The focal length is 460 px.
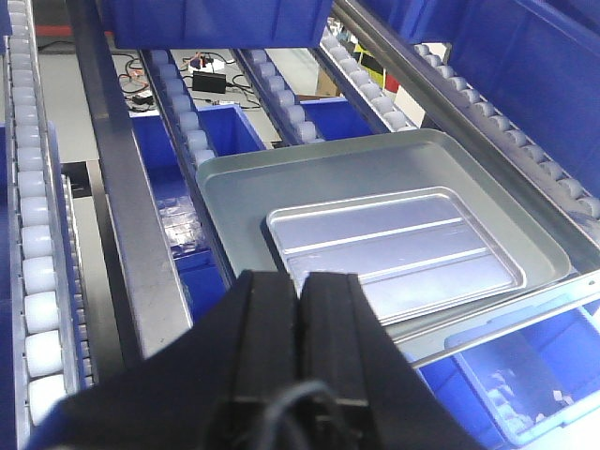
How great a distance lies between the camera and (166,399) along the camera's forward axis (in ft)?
0.214

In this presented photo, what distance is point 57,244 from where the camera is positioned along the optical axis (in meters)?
0.419

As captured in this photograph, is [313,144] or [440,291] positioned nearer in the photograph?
[440,291]

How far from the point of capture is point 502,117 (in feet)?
2.163

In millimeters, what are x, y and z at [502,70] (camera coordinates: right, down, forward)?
(317, -197, 691)

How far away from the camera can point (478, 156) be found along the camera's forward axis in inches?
23.15

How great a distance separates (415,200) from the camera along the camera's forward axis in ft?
1.664

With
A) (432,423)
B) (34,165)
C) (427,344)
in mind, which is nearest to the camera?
(432,423)

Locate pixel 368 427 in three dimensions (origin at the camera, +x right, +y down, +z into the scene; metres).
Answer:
(0.012, 0.032, 0.067)

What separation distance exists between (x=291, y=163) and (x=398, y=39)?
0.394 metres

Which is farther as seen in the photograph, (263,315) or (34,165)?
(34,165)

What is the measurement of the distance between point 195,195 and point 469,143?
0.361 m

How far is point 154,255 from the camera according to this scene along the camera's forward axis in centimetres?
36.8

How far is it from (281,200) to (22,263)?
0.777 feet

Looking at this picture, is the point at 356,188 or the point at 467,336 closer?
the point at 467,336

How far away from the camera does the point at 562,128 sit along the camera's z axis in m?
0.616

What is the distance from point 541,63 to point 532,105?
0.057m

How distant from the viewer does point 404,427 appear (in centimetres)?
6.4

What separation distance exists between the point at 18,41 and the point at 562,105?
2.440 ft

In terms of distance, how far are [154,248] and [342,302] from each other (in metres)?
0.298

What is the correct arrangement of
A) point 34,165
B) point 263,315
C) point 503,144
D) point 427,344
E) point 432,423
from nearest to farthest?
point 432,423 → point 263,315 → point 427,344 → point 34,165 → point 503,144

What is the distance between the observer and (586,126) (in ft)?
1.924

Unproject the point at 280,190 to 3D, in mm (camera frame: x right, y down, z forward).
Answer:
(-7, -14, 485)
